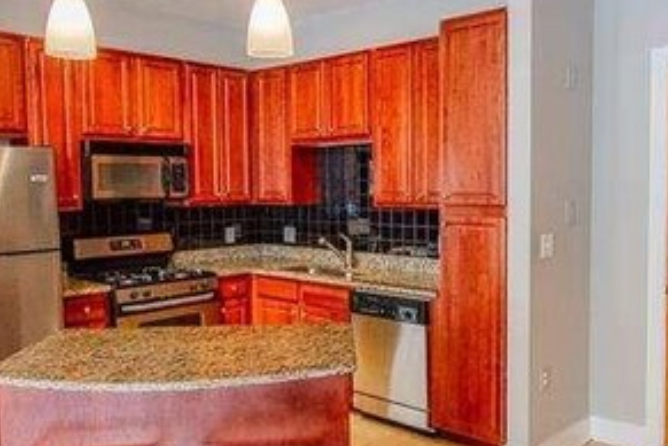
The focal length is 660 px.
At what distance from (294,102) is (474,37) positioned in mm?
1729

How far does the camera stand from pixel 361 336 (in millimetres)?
4105

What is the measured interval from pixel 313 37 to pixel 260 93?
1.98 ft

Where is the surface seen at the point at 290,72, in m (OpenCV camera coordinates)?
(-0.30, -1.10, 4.86)

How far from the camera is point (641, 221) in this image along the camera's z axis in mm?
3415

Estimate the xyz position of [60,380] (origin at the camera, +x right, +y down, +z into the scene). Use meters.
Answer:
(-0.83, 0.48, 2.06)

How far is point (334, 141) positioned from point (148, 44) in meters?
1.49

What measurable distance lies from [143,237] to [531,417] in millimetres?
2905

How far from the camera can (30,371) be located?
216 centimetres

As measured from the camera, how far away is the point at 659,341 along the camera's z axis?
3.38 metres

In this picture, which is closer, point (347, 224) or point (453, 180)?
point (453, 180)

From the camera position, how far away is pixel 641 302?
3.44 meters

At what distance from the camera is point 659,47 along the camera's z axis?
331cm

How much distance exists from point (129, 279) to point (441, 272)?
200 cm

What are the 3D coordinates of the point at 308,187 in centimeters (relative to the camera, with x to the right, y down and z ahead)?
(-18, -27, 510)

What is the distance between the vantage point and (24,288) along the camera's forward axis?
140 inches

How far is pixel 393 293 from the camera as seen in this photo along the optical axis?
387 cm

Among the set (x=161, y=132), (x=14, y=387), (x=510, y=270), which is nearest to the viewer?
(x=14, y=387)

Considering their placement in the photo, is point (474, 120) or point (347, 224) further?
point (347, 224)

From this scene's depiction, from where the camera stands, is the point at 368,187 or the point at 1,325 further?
the point at 368,187

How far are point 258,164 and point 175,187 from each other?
0.72m

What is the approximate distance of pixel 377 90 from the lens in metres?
4.25

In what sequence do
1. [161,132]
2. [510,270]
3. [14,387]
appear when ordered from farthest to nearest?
1. [161,132]
2. [510,270]
3. [14,387]
